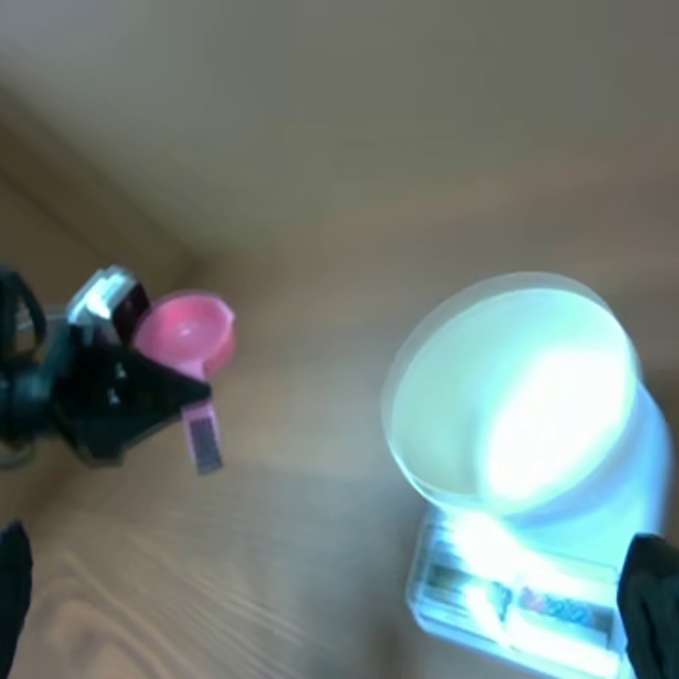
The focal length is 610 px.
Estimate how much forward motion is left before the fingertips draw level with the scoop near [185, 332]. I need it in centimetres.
about 36.3cm

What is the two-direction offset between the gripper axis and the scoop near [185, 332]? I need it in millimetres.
113mm left, 122mm down

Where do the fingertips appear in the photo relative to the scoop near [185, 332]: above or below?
below

